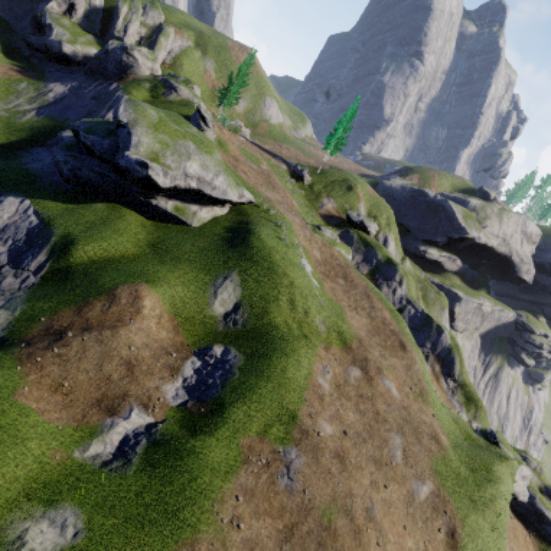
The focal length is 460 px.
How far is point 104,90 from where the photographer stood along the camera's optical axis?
5008cm

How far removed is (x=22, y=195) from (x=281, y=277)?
20264 millimetres

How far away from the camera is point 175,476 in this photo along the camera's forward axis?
18517mm

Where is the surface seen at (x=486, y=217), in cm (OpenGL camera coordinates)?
(2981, 815, -7134)

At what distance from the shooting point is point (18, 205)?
3177 centimetres

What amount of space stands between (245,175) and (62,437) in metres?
34.2

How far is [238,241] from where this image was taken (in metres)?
34.3

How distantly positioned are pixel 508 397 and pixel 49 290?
259 feet

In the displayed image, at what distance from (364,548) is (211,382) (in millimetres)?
10585

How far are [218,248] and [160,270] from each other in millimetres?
5070

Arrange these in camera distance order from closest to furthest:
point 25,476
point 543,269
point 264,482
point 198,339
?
point 25,476 < point 264,482 < point 198,339 < point 543,269

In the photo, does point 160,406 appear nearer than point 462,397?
Yes

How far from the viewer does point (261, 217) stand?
40058mm

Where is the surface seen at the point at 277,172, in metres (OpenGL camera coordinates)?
(-0.07, 12.38, -57.26)

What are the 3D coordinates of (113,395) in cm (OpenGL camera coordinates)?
(-820, -607, -2208)

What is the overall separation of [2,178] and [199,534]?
30.9 meters

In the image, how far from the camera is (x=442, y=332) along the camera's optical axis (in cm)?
4798

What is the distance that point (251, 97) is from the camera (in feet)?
241

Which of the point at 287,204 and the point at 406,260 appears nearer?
the point at 287,204

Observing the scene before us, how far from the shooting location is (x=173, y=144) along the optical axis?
35040 millimetres

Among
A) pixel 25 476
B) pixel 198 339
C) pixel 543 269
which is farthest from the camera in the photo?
pixel 543 269

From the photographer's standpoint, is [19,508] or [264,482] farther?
[264,482]

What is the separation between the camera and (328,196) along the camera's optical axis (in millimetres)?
60244
